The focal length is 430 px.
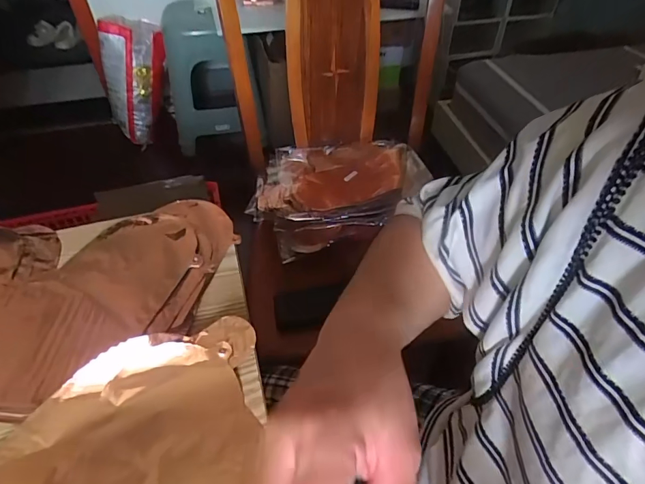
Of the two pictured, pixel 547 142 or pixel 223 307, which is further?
pixel 223 307

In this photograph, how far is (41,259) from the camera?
450mm

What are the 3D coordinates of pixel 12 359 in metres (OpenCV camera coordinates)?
(-0.267, 0.101, 0.370)

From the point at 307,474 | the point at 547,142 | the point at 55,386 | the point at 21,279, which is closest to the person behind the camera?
the point at 307,474

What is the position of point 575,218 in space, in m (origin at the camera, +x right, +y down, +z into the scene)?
(0.139, -0.013, 0.236)

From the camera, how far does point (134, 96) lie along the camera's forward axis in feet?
6.64

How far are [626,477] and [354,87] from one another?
2.948 ft

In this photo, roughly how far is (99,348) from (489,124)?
6.009 feet

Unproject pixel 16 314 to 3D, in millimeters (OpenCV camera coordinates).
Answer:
(-286, 68, 401)

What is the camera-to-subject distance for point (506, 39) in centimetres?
245.4

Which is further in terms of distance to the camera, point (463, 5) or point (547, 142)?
point (463, 5)

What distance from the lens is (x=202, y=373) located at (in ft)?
1.14

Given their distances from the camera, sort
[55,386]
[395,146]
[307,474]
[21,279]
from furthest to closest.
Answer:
[395,146]
[21,279]
[55,386]
[307,474]

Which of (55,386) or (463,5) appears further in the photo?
(463,5)

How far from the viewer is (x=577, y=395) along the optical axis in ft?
0.78

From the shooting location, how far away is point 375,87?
101.0 centimetres

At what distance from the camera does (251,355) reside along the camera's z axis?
14.24 inches

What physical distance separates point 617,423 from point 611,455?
0.02 metres

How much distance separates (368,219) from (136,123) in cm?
166.4

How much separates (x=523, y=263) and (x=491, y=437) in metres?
0.14

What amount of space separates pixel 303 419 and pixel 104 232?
38.6 centimetres

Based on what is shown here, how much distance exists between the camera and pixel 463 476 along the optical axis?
33.3 cm

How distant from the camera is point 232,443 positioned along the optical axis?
1.042 ft
